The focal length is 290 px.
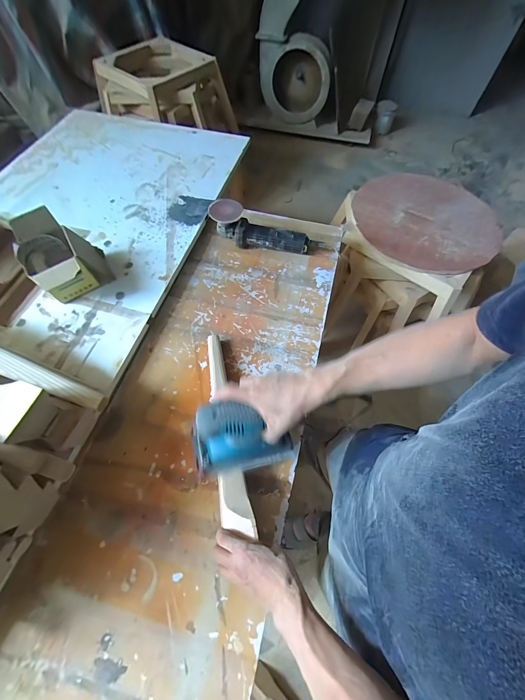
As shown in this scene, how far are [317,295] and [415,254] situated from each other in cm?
42.3

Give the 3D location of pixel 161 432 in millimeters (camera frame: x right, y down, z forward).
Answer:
(-221, 181, 641)

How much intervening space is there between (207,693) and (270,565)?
23.7 centimetres

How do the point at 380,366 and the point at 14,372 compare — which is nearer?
the point at 380,366

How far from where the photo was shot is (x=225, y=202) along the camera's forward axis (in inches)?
32.55

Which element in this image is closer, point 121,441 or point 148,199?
point 121,441

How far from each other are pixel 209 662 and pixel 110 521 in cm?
28.3

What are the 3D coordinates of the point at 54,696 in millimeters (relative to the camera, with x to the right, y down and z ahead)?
(-318, 530, 445)

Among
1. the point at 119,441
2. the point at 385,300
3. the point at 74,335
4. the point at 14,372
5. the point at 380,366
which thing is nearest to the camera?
the point at 380,366

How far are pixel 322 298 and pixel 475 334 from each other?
1.621 feet

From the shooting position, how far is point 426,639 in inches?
8.80

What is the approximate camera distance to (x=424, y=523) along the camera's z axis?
0.799 ft

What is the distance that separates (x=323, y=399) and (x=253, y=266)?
1.863 feet

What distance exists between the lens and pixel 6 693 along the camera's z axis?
44.6cm

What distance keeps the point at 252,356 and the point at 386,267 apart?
0.652 meters

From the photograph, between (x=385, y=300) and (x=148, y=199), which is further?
(x=385, y=300)

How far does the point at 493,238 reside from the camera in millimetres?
1035

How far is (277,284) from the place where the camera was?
2.751 feet

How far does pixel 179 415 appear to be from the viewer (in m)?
0.659

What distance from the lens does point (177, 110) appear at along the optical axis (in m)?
1.514

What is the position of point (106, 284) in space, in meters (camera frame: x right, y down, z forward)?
(-0.413, -0.173, 0.771)

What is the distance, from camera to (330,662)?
12.66 inches

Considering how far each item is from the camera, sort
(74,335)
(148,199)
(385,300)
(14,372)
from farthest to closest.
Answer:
(385,300) → (148,199) → (74,335) → (14,372)
